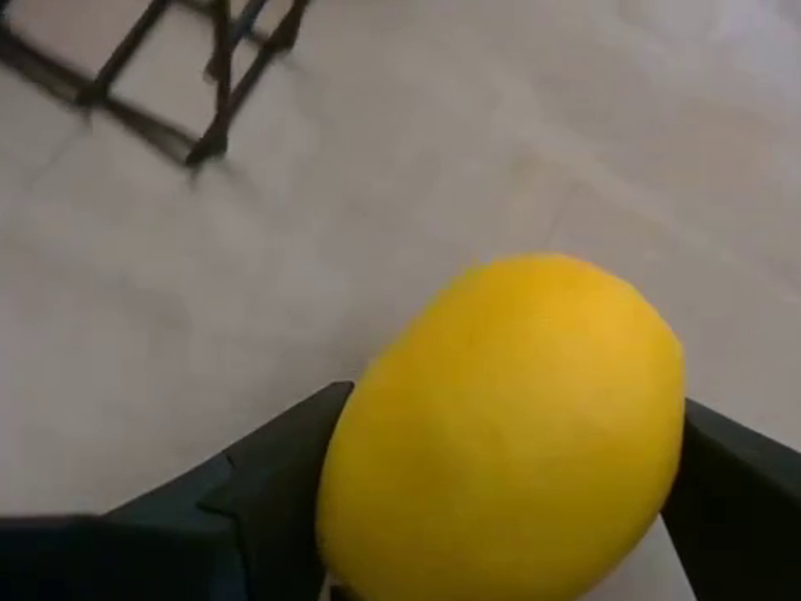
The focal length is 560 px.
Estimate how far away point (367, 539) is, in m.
0.07
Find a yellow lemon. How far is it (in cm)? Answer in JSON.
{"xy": [503, 457], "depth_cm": 6.8}
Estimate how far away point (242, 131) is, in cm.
12.1
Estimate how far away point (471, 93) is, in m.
0.13
